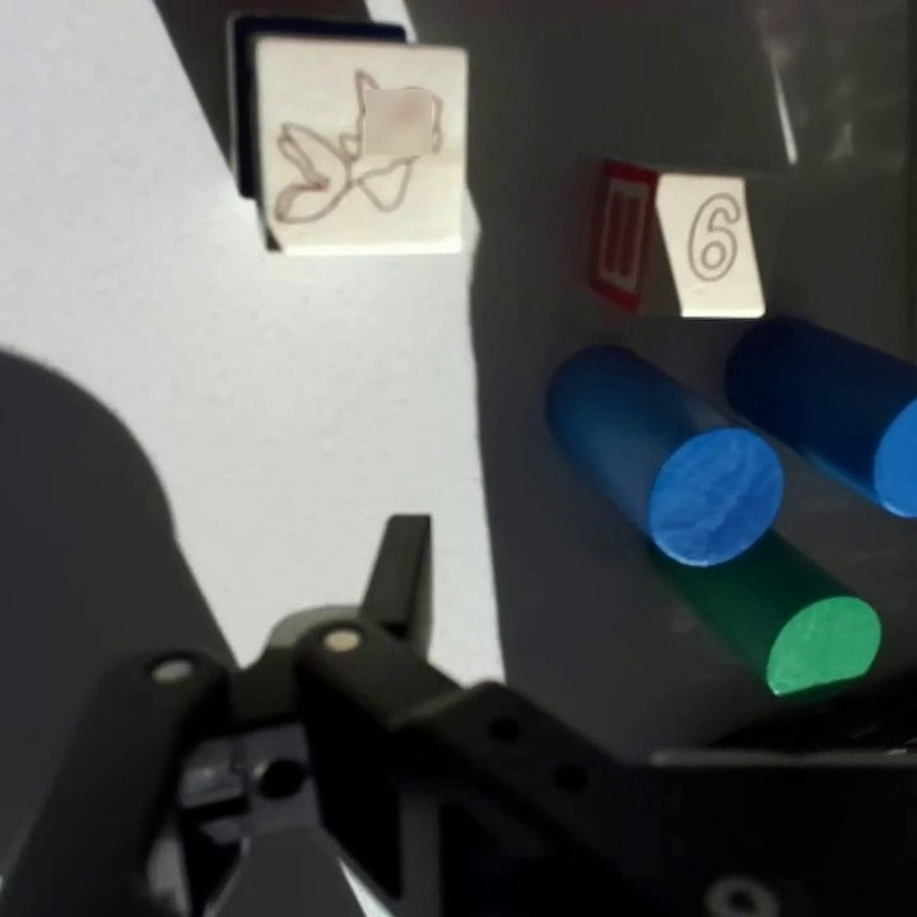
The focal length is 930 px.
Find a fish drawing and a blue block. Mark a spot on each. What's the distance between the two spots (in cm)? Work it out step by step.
Fish drawing: pixel (361, 161), depth ≈ 13.7 cm
Blue block: pixel (683, 469), depth ≈ 17.5 cm
Gap across the image ≈ 7.1 cm
Depth gap = 17.5 − 13.7 = 3.8 cm
Total distance = √(gap across the image² + depth gap²) = √(7.1² + 3.8²) = 8.1 cm
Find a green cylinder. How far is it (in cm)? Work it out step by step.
Pixel: (768, 600)
Edge pixels: (729, 643), (810, 561)
Apparent size = √((810 − 729)² + (643 − 561)²) = 115 px
Actual size ≈ 2.6 cm
Depth = focal length × actual size ÷ apparent size = 930 × 2.6 ÷ 115 = 21.0 cm
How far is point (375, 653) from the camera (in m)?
0.113
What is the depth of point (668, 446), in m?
0.177
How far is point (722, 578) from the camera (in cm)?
21.8
